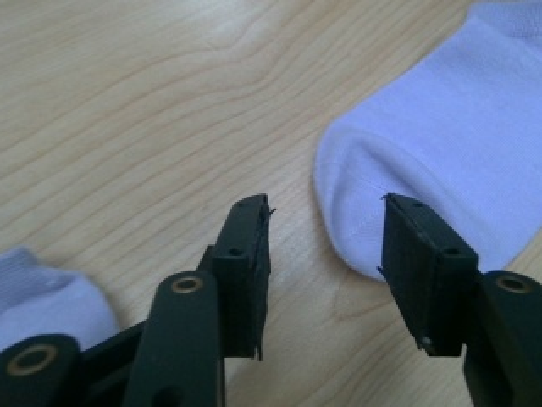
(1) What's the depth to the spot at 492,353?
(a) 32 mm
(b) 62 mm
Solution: (b) 62 mm
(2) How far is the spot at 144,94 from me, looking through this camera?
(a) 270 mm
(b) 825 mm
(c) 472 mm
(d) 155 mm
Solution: (d) 155 mm
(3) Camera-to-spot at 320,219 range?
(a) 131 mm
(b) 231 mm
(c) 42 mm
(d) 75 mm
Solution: (a) 131 mm
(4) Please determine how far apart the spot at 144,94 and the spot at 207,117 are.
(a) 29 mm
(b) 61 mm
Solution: (a) 29 mm
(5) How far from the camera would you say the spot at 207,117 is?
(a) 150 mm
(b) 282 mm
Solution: (a) 150 mm
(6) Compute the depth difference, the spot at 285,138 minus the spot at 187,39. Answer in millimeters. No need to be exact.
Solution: -22 mm
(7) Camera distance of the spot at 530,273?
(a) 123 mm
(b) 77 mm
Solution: (a) 123 mm
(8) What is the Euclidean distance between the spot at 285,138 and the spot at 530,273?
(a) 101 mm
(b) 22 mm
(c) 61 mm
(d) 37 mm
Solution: (a) 101 mm
